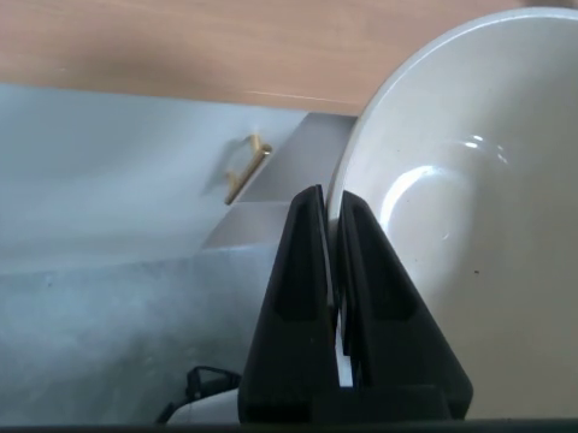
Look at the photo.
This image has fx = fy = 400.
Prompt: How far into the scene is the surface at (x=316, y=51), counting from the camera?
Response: 302 millimeters

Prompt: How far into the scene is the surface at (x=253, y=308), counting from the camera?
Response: 1020 millimeters

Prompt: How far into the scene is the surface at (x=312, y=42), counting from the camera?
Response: 301 millimeters

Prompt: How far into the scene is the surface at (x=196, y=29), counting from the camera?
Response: 262 millimeters

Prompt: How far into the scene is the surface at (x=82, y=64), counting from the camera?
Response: 226 millimeters

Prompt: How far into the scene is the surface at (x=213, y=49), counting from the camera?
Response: 264 millimeters

